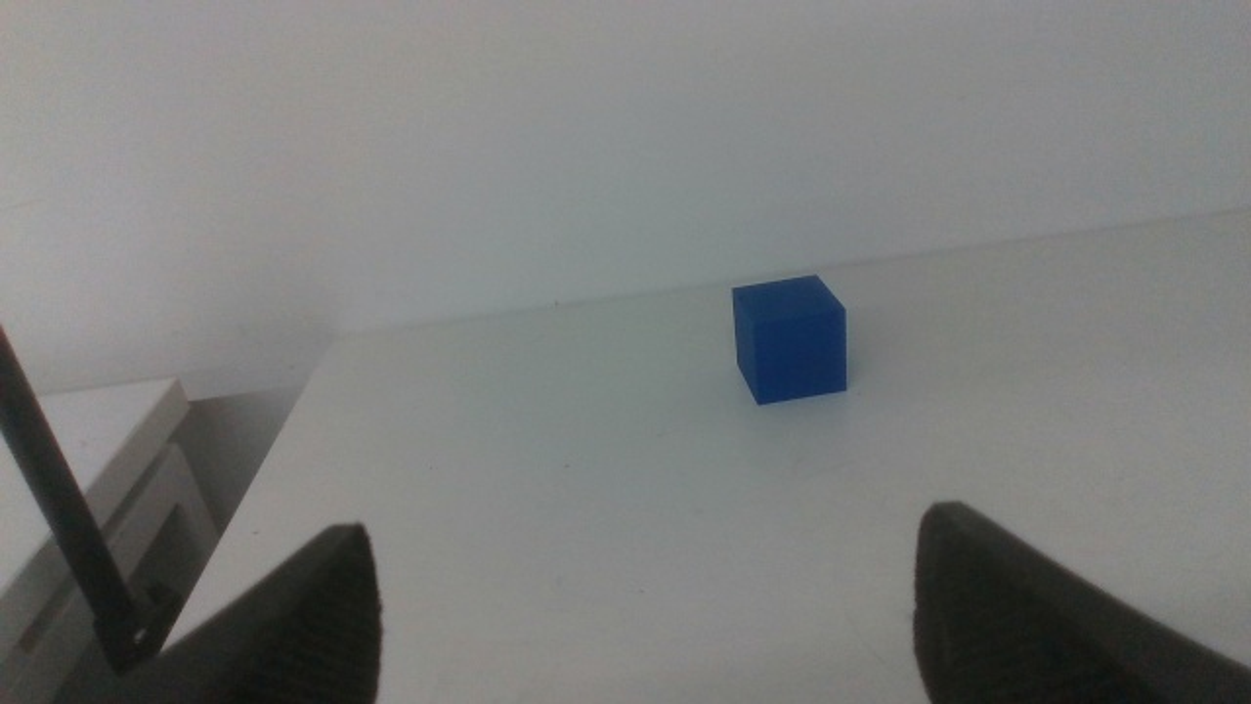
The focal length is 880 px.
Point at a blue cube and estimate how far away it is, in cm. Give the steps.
Location: (788, 311)
Edges: (782, 280), (801, 396)
Span in pixels = sqrt((801 - 782)^2 + (396 - 280)^2) = 118 px
True span: about 6.7 cm
Depth = focal length * true span / span in pixels = 880 * 6.7 / 118 = 50.0 cm
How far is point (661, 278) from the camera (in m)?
0.65
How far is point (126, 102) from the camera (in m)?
0.58
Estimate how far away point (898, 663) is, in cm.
32.3
